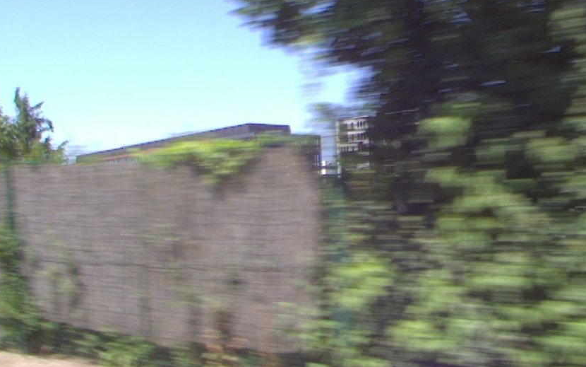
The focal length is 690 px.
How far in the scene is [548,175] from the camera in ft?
11.2

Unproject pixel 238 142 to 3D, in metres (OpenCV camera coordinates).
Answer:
(-0.38, -0.28, 5.08)

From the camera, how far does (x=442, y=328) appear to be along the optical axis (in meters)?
3.93

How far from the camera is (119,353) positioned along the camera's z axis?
585 centimetres

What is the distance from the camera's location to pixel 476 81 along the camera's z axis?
3.61 m

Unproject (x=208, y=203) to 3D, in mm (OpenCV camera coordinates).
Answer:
(-631, 150, 5301)

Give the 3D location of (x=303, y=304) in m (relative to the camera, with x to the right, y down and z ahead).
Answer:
(0.08, 0.80, 4.74)

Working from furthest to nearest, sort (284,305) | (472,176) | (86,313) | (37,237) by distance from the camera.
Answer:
(37,237) > (86,313) > (284,305) > (472,176)

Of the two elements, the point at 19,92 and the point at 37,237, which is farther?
the point at 19,92

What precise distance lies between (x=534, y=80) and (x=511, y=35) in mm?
264

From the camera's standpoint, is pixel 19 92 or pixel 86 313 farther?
pixel 19 92

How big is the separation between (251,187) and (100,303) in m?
2.00

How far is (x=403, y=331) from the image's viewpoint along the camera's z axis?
3.91 m

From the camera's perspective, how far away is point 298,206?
480 cm

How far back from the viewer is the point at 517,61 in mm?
3582

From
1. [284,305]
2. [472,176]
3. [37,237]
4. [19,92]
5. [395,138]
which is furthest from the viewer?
[19,92]

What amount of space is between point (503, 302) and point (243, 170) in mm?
2206

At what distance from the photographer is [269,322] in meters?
4.94

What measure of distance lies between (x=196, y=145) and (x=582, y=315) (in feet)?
11.8

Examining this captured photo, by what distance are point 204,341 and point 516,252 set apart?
104 inches

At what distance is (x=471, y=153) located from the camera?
148 inches

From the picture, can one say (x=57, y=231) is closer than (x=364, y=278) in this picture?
No

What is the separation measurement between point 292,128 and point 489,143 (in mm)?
1276
